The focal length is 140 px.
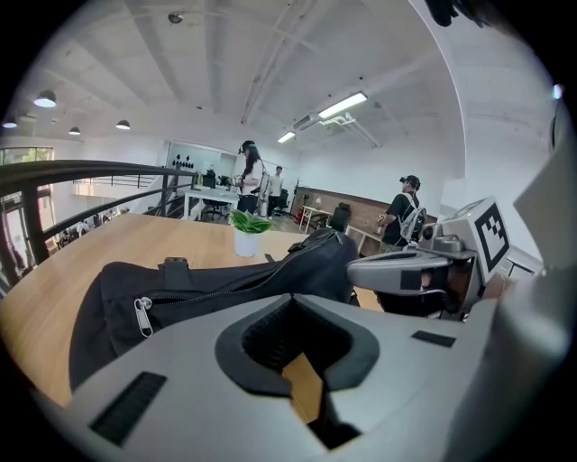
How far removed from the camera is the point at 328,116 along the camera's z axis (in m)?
2.365

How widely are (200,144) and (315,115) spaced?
4.689m

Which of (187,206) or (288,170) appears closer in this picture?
(187,206)

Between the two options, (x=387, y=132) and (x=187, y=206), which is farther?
(x=387, y=132)

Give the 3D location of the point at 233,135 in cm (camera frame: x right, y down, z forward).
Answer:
(-231.4, -386.4, 475.3)

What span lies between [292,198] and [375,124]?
13.814 feet

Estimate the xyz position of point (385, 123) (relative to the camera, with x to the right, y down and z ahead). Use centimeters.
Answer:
(214.5, -235.8, 218.1)

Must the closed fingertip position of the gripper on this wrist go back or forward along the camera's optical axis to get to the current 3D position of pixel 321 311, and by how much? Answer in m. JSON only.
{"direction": "back", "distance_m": 0.030}

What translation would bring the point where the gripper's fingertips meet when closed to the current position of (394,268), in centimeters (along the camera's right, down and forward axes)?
(8.8, -1.8, -0.7)

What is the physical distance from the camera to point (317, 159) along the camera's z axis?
4.669 m

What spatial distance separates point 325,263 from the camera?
22.2cm

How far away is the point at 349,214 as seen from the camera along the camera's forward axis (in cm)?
326.8

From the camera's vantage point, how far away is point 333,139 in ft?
12.912

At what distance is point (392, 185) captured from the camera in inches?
96.15

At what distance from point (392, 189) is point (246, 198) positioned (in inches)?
115.48

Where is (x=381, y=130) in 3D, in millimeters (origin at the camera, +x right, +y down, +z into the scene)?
(2230, -2372, 2459)

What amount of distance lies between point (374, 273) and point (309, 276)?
0.333 ft

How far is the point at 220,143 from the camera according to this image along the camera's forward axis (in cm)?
472.0

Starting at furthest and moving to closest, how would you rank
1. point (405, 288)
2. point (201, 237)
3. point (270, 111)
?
point (270, 111) → point (201, 237) → point (405, 288)

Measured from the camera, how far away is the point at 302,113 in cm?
324.0

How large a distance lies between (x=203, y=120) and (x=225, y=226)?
6253mm

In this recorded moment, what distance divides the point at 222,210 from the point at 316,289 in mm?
4195

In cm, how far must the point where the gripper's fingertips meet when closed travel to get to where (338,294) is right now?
15.4

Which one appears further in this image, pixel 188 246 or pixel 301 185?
pixel 301 185

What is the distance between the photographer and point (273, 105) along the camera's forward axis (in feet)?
10.474

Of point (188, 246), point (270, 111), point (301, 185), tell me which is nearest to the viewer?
point (188, 246)

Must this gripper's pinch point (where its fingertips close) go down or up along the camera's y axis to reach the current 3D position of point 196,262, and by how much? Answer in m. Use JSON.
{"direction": "down", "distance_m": 0.045}
